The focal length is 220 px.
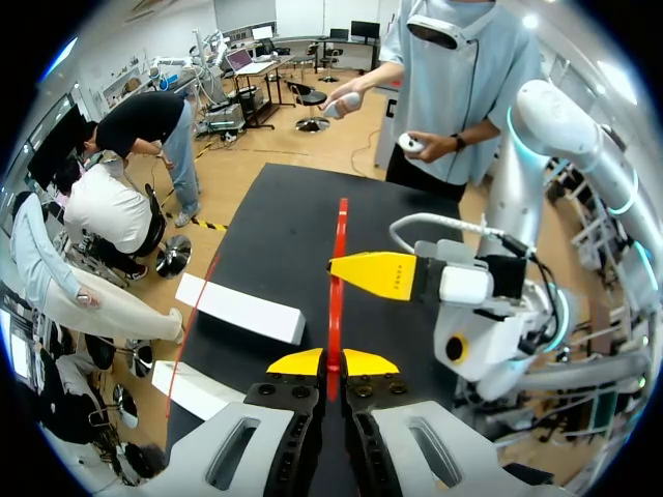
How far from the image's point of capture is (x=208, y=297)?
15.00 inches

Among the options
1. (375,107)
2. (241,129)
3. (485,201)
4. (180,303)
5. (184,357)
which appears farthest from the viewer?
(375,107)

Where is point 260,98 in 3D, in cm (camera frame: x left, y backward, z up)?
(97.1, -216.2, 201.6)

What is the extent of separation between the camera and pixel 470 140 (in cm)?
45.9

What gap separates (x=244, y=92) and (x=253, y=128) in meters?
0.550

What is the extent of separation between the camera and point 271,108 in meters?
2.308

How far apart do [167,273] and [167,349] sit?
57.4 cm

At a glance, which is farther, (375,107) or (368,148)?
(375,107)

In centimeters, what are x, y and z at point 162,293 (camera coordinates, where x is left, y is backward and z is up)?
(130.8, -125.1, -28.2)

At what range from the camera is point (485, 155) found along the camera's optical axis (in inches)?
20.40

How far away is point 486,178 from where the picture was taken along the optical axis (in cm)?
184.1

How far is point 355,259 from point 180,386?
0.440 metres

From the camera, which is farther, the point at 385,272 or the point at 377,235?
the point at 377,235

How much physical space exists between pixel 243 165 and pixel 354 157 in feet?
3.393

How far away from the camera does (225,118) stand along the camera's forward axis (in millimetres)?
1868

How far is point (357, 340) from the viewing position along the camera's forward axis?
46.3 cm

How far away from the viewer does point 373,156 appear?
6.106ft

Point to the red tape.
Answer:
(341, 228)
